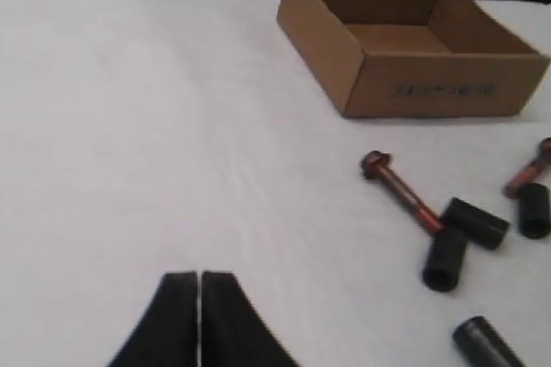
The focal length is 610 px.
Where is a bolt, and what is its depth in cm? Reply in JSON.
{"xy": [377, 162], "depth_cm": 36.6}
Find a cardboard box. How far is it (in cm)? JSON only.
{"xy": [395, 42], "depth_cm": 52.7}
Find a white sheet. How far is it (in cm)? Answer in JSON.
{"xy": [25, 145], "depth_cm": 35.6}
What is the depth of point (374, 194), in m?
0.363
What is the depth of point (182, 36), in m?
0.489
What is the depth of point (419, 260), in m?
0.326
